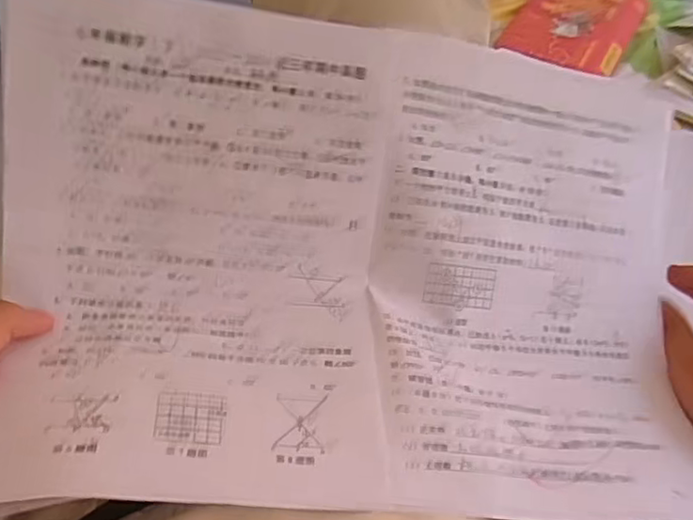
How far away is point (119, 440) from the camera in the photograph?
10.19 inches

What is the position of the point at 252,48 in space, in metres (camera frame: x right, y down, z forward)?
(-0.049, -0.106, 0.339)

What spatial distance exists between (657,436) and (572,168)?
16.4 centimetres

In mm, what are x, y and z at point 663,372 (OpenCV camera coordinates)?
(190, 69, 378)

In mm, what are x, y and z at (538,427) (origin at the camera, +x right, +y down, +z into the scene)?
(103, 91, 330)

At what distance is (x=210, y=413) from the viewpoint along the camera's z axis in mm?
283

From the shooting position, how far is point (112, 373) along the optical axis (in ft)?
0.941

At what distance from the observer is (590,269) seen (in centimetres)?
39.6

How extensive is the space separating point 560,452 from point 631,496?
39mm

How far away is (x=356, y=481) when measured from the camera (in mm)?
275

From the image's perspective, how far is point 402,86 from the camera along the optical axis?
0.355m

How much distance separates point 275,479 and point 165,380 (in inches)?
2.87

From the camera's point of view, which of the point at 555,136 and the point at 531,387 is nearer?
the point at 531,387

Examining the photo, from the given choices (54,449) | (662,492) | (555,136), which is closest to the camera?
(54,449)

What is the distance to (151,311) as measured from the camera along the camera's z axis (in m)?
0.322

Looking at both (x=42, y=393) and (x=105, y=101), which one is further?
(x=105, y=101)

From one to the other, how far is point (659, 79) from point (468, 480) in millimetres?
832

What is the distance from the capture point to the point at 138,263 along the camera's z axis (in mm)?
329

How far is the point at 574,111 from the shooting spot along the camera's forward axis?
39.7 centimetres

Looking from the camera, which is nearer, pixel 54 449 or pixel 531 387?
pixel 54 449

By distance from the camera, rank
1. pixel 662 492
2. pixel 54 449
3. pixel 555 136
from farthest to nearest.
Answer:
pixel 555 136, pixel 662 492, pixel 54 449

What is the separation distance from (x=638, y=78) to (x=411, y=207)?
2.428 ft

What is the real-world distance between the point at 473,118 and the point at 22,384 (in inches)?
10.81
